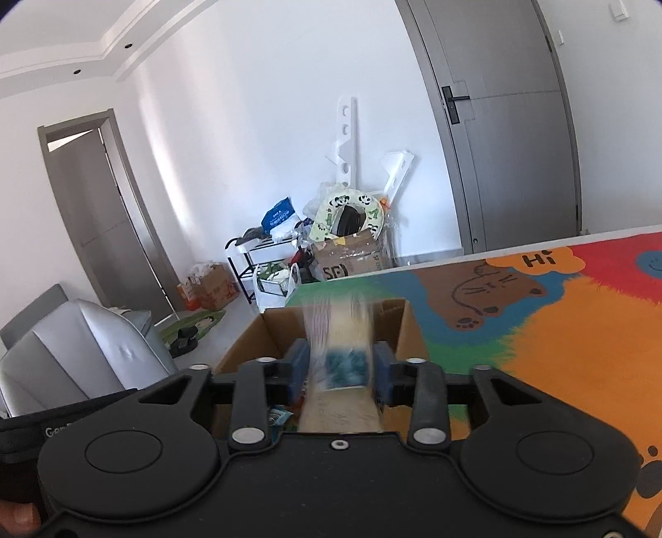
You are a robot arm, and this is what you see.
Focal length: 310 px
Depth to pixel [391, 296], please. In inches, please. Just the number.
18.5
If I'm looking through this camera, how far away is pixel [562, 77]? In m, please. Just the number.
1.173
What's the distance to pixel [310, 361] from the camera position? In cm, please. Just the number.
12.7
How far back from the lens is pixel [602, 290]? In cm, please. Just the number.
29.9
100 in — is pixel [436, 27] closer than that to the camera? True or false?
True.
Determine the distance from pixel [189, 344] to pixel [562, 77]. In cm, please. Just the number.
299.6
